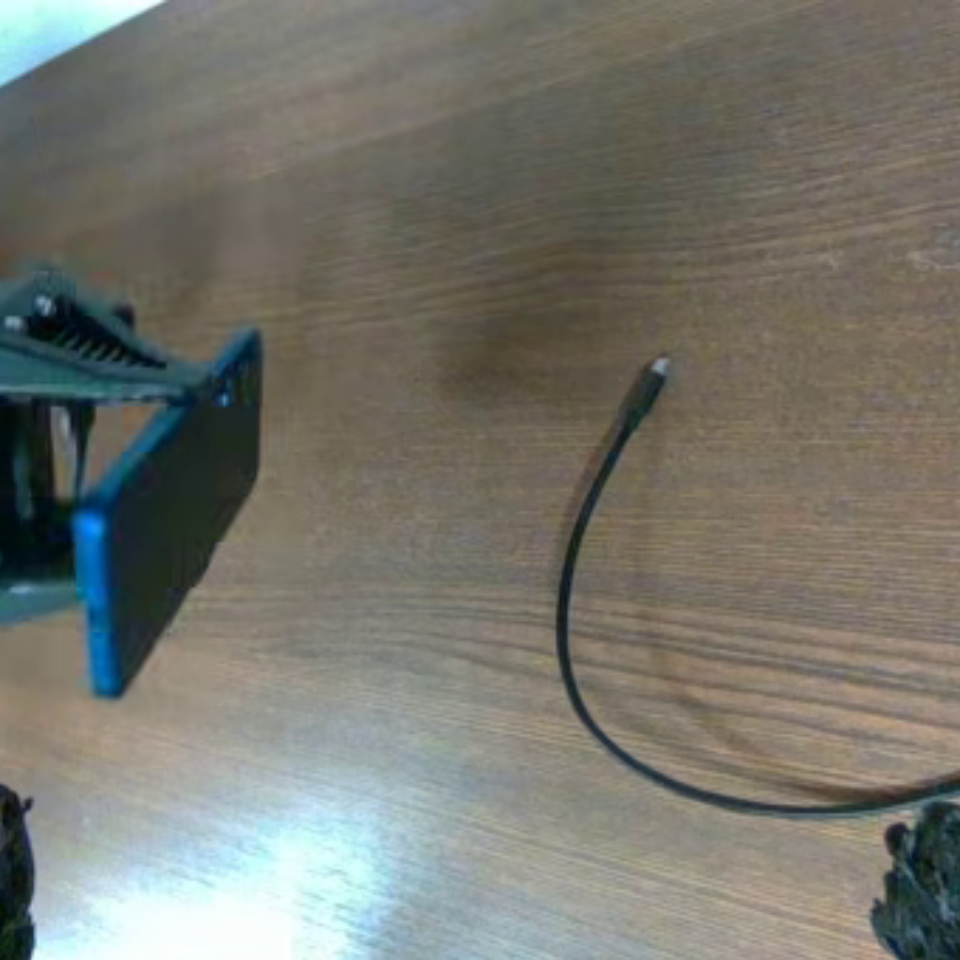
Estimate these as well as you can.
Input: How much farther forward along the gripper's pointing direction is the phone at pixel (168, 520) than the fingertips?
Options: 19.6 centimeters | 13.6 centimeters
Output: 19.6 centimeters
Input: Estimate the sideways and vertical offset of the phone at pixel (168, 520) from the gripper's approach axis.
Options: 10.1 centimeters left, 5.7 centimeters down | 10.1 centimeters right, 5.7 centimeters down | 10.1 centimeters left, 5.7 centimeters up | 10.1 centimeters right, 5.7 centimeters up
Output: 10.1 centimeters left, 5.7 centimeters down
